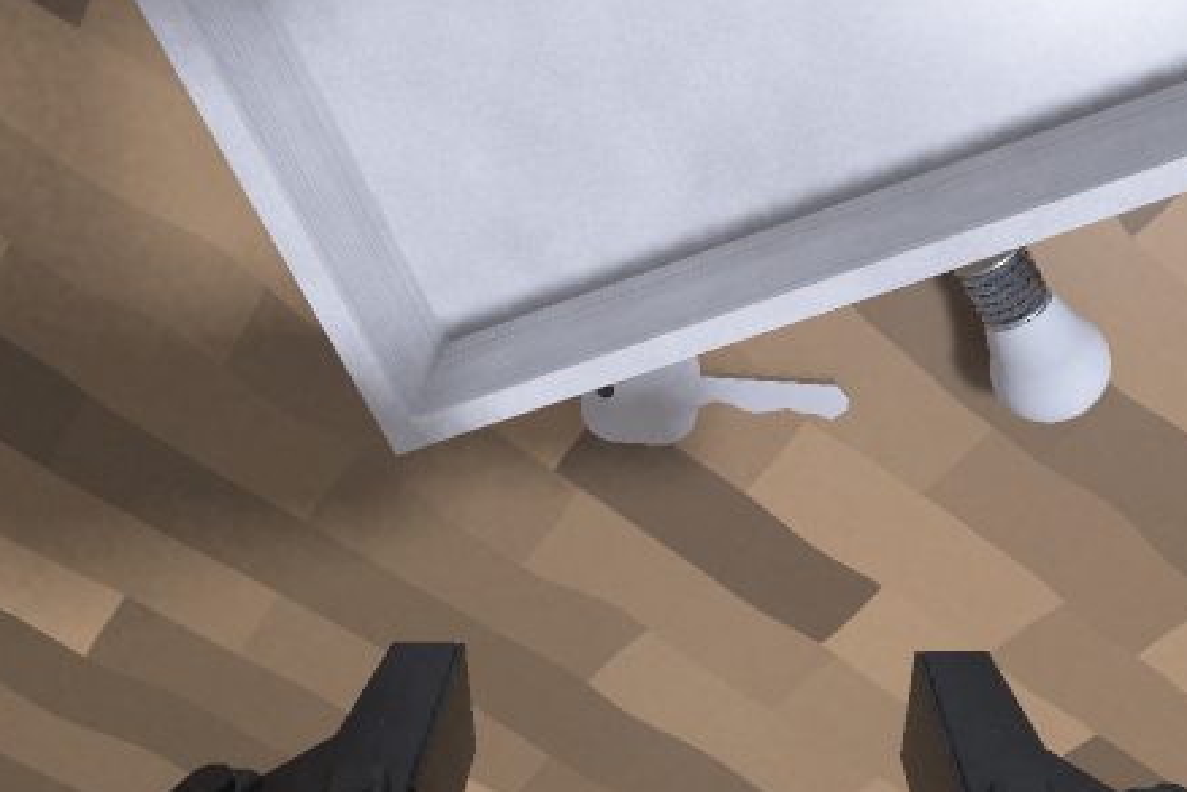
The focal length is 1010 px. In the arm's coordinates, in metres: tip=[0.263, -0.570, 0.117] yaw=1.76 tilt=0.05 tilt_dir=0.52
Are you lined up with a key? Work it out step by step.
Key: at (688, 390)
Where the gripper would land: (684, 395)
Gap right in the image ≈ 0.000 m
Gap up in the image ≈ 0.002 m
Image right, in the arm's axes = (cos(yaw), sin(yaw)) = (cos(1.76), sin(1.76)) = (-0.188, 0.982)
Image up, in the arm's axes = (-sin(yaw), cos(yaw)) = (-0.982, -0.188)
Move = gap right × image right + gap up × image up = 0.000 × (-0.188, 0.982) + 0.002 × (-0.982, -0.188) = (-0.002, 0.000) m
Goal = tip + move = (0.263, -0.570) + (-0.002, 0.000) = (0.261, -0.570) m
Distance to move = √((-0.002)² + 0.000²) = 0.002 m
Lined up (within 0.02 m)? 0.002 < 0.02, so yes
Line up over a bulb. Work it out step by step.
Bulb: at (1034, 339)
Where the gripper would land: (684, 395)
Gap right in the image ≈ 0.067 m
Gap up in the image ≈ 0.020 m
Image right, in the arm's axes = (cos(yaw), sin(yaw)) = (cos(1.76), sin(1.76)) = (-0.188, 0.982)
Image up, in the arm's axes = (-sin(yaw), cos(yaw)) = (-0.982, -0.188)
Move = gap right × image right + gap up × image up = 0.067 × (-0.188, 0.982) + 0.020 × (-0.982, -0.188) = (-0.032, 0.062) m
Goal = tip + move = (0.263, -0.570) + (-0.032, 0.062) = (0.231, -0.508) m
Distance to move = √((-0.032)² + 0.062²) = 0.070 m
Lined up to begin with (within 0.02 m)? 0.070 ≥ 0.02, so no
